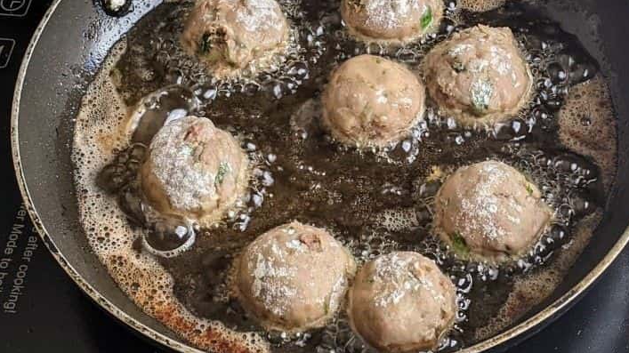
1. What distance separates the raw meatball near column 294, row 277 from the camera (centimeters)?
It's roughly 56.7 cm from the lens.
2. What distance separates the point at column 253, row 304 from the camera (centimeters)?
It's roughly 57.7 cm from the lens.
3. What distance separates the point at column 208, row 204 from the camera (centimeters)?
It's roughly 60.4 cm from the lens.
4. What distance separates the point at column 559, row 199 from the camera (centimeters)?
It's roughly 61.0 cm from the lens.
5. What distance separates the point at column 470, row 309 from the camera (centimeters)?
It's roughly 58.0 cm from the lens.
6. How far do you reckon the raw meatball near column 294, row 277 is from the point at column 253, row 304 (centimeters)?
Close to 2.3 cm.
